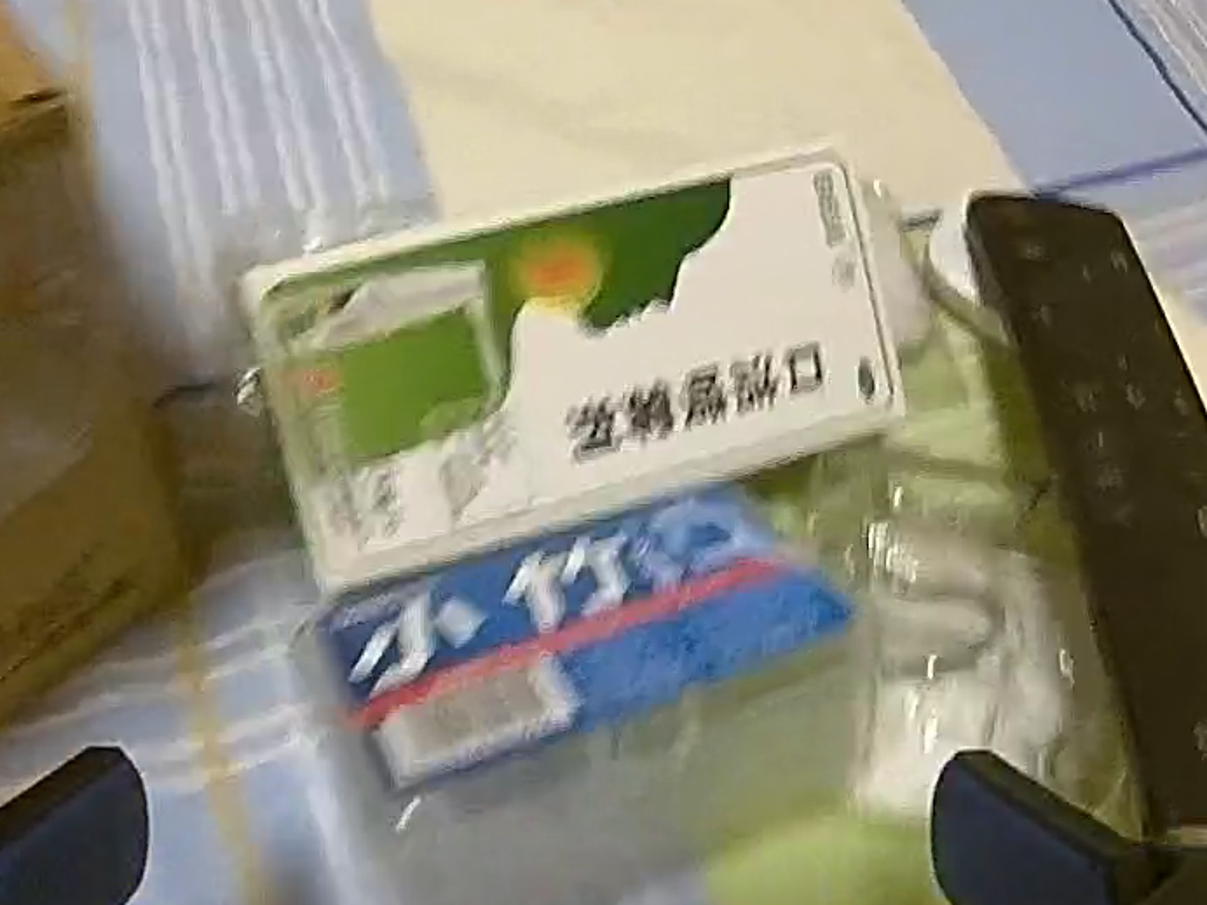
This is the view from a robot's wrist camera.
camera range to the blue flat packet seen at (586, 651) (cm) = 19.4
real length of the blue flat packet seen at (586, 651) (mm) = 75
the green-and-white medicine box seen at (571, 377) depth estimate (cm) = 22.2
